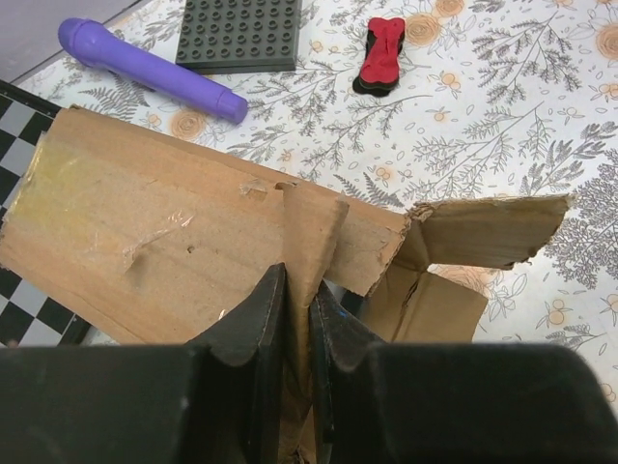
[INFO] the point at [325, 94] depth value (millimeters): 385
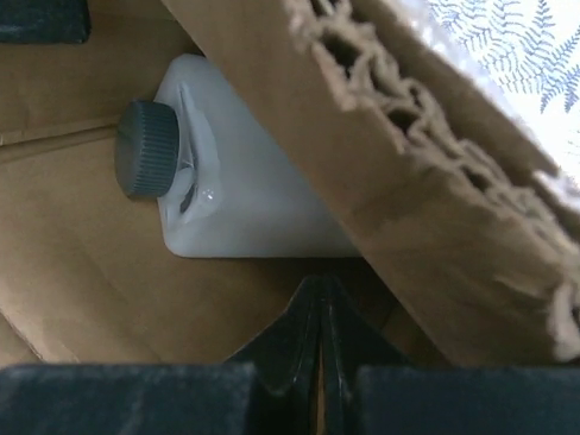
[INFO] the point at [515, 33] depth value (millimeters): 324
